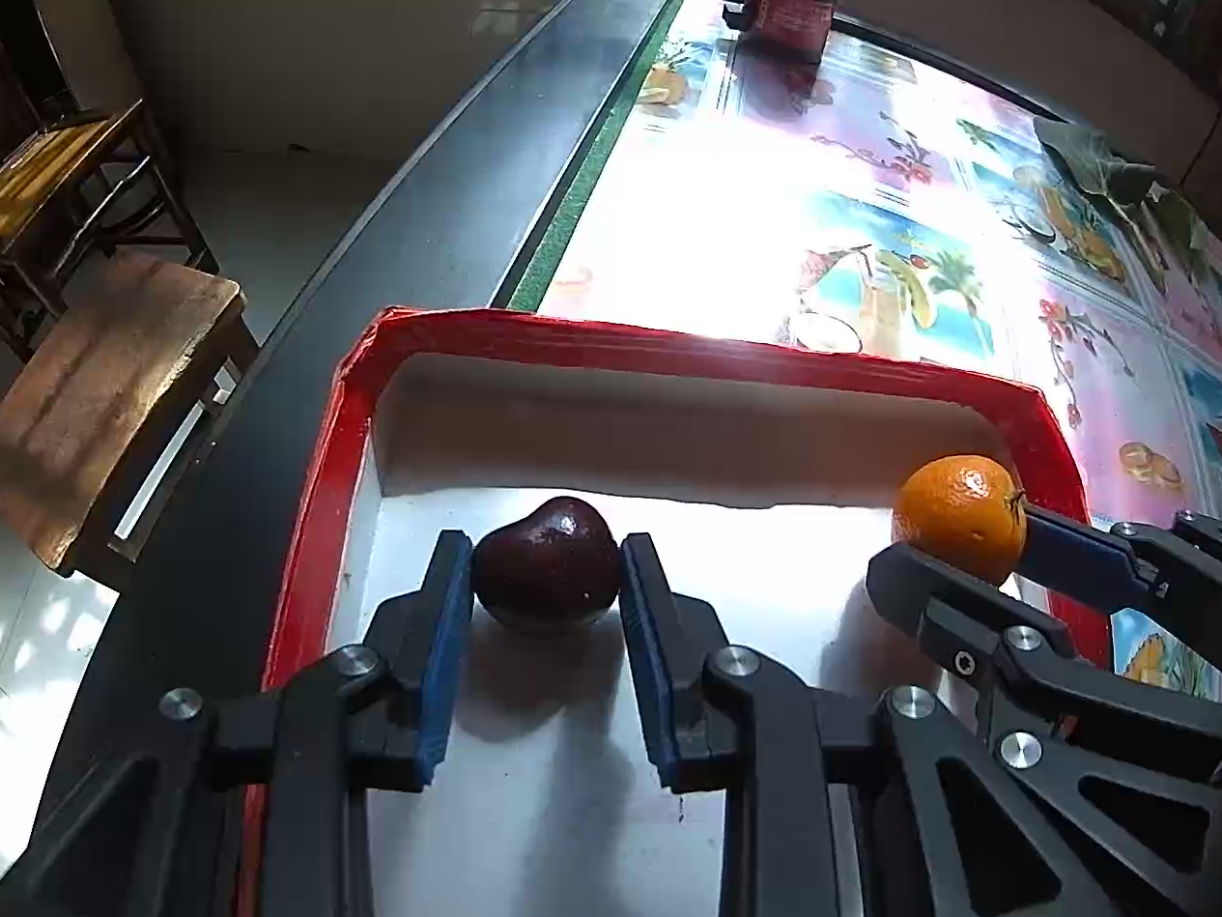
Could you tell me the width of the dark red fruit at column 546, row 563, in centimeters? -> 3.0 cm, roughly.
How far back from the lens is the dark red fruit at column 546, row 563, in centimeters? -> It's 11.2 cm away.
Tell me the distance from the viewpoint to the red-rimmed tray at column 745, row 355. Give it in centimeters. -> 14.2 cm or so.
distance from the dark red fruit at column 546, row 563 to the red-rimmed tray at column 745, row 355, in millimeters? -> That's roughly 72 mm.
